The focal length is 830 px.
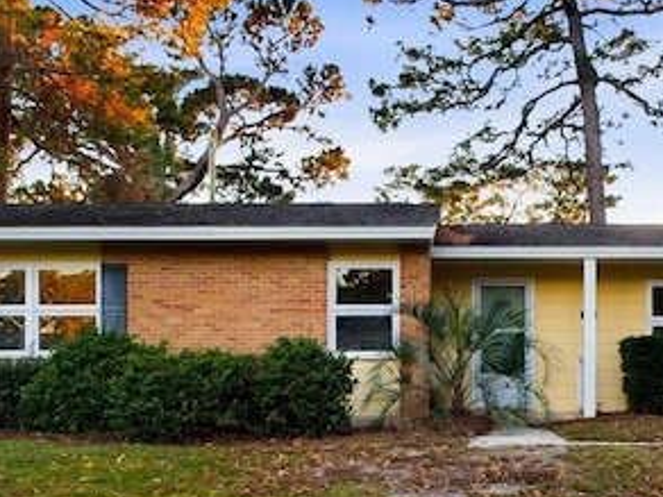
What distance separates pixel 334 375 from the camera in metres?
9.61

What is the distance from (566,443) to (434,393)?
2352mm

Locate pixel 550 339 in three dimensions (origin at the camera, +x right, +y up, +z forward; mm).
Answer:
(3447, -1434, 12885)

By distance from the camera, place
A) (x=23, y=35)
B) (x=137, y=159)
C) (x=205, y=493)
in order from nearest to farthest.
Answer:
(x=205, y=493) → (x=23, y=35) → (x=137, y=159)

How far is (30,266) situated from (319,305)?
13.6 ft

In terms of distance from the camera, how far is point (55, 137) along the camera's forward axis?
20185 millimetres

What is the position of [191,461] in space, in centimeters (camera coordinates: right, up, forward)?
(-127, -196, 755)

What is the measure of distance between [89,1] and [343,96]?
8.50 metres

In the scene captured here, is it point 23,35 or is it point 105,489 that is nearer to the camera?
point 105,489

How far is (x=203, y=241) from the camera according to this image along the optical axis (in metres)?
11.5

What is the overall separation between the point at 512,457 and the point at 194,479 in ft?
9.82

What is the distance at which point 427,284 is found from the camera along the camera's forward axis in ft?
37.9

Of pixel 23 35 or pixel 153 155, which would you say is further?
pixel 153 155

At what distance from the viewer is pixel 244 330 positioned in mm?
11535

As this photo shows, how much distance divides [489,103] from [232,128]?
842 cm

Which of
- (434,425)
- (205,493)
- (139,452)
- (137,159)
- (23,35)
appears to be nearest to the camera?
(205,493)

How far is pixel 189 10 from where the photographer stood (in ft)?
70.0

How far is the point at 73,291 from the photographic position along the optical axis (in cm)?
1191

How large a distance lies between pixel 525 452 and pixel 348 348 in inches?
154

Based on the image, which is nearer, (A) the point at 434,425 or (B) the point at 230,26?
(A) the point at 434,425

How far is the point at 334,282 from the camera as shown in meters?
11.6

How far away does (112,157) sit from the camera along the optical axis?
21444 mm

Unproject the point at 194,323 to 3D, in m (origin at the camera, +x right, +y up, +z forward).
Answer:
(-1.90, -1.05, 11.60)
